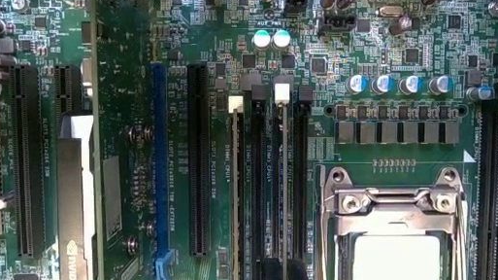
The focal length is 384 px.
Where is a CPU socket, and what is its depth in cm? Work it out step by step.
Pixel: (398, 257)
Endpoints: (319, 247), (466, 247)
Span in the image = 466 − 319 = 147 px
True span ≈ 7.3 cm
Depth = focal length × true span / span in the image = 384 × 7.3 / 147 = 19.1 cm
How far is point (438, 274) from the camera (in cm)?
18.7
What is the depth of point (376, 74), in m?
0.19
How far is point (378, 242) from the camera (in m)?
0.18
